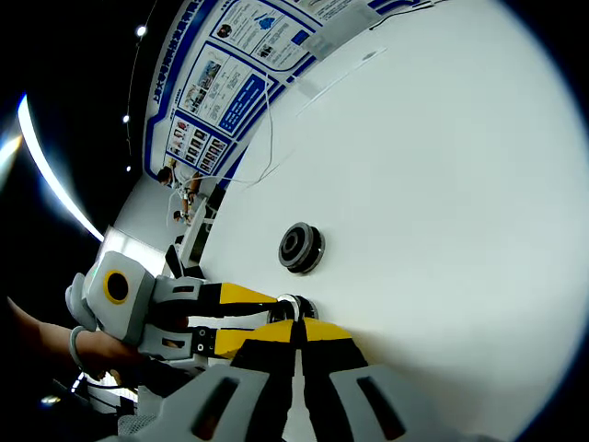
Which is more close to camera, pixel (162, 94) or pixel (380, 300)? Return JSON.
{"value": "pixel (380, 300)"}
Which is more close to camera, pixel (190, 141) or pixel (154, 226)? Return JSON.
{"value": "pixel (190, 141)"}
Which is more close to camera, pixel (194, 155) or pixel (327, 85)? Return JSON.
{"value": "pixel (327, 85)"}
Guess how far pixel (305, 231) is from the lens. [m] Return JSON.
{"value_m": 0.16}
